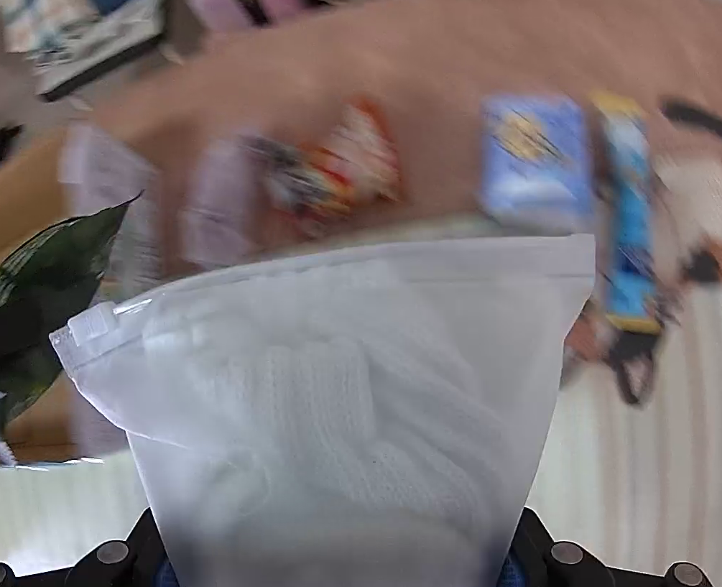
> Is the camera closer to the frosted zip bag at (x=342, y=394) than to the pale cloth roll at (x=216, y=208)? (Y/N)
Y
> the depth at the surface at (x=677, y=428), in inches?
Maybe 10.4 in.
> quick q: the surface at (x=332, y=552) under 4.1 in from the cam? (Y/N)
Y
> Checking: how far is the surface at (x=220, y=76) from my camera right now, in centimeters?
It's roughly 38.9 cm from the lens.
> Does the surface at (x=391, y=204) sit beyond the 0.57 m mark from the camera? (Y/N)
N
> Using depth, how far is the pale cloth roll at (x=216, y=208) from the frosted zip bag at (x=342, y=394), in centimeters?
Close to 27.3 cm.
